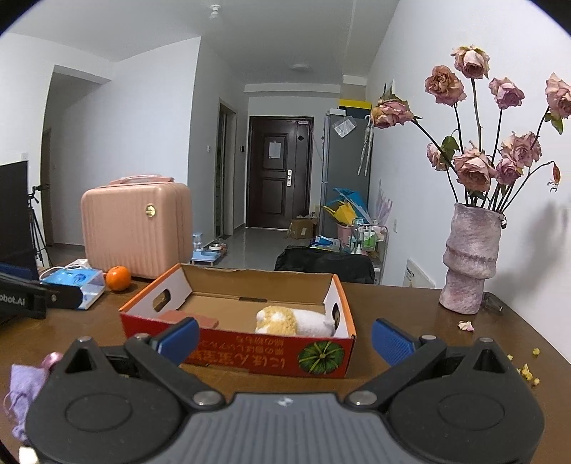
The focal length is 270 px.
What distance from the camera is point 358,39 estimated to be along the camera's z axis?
2005 millimetres

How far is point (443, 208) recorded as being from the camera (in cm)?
104.8

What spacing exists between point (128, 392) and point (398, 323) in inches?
19.80

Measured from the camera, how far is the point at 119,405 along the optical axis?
0.045m

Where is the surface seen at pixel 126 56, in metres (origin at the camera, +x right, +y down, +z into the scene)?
(-2.058, -2.590, 2.200)

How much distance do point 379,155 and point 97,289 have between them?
2542 mm

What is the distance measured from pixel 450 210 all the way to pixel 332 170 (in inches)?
81.61

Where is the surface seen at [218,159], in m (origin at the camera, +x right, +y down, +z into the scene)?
(-1.005, -1.461, 3.656)

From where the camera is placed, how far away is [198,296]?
0.543 metres

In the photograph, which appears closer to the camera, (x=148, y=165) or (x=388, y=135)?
(x=388, y=135)

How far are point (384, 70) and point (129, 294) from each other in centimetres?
268.2

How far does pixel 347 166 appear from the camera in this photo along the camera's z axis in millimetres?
2858

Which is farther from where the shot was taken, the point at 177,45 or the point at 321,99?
the point at 321,99

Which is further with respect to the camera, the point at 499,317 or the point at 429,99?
the point at 429,99

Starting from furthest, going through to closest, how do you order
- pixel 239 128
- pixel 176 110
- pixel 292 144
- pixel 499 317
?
1. pixel 292 144
2. pixel 239 128
3. pixel 176 110
4. pixel 499 317

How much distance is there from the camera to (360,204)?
2.516 metres

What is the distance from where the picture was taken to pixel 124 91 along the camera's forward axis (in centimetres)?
237.8

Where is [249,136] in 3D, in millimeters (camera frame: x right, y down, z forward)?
(-680, -2240, 4508)

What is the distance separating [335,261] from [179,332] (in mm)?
1215

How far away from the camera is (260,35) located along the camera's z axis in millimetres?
2229

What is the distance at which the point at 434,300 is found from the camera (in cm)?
57.4

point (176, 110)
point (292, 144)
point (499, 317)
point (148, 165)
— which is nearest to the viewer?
point (499, 317)

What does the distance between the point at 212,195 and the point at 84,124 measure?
2238mm
